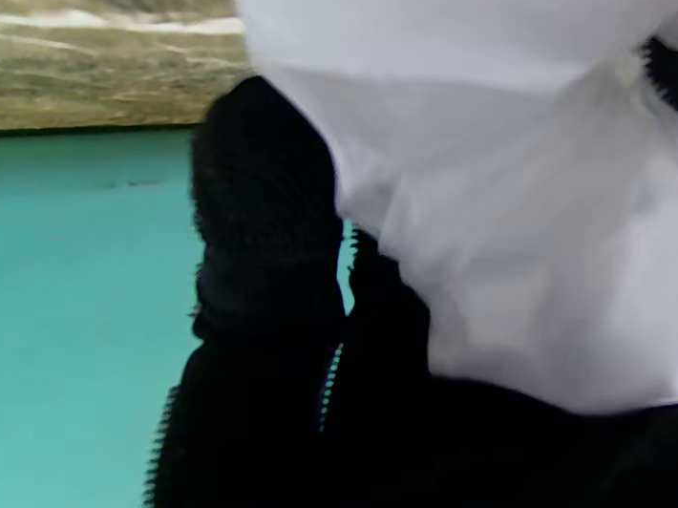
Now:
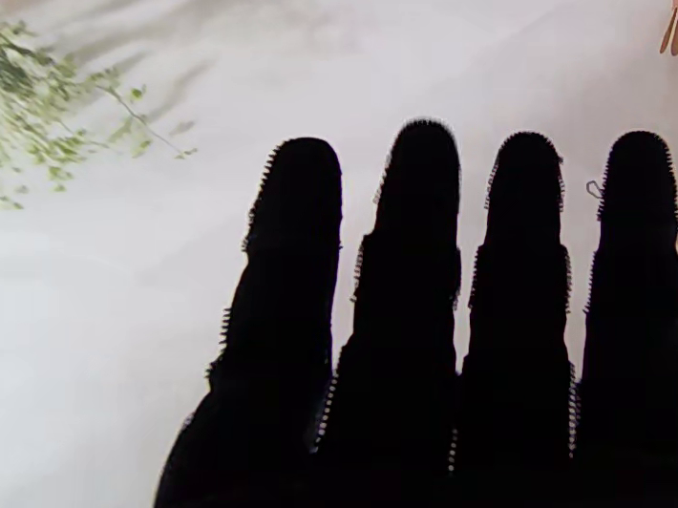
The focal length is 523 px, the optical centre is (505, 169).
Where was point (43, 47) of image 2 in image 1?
out of view
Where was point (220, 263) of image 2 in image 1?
out of view
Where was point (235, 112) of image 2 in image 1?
out of view
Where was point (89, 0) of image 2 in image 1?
out of view
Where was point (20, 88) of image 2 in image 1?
out of view
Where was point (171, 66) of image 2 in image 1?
out of view
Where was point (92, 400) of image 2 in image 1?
out of view
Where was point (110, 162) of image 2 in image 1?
out of view
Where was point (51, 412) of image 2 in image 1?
out of view
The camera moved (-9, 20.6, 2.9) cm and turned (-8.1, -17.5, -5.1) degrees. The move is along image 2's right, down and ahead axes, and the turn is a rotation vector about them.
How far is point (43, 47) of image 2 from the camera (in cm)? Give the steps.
Match in image 1: out of view, so can't triangulate
Depth by eye ≈ 38.3 cm
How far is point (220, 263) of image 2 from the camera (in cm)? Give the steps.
Match in image 1: out of view, so can't triangulate
Depth by eye ≈ 46.1 cm
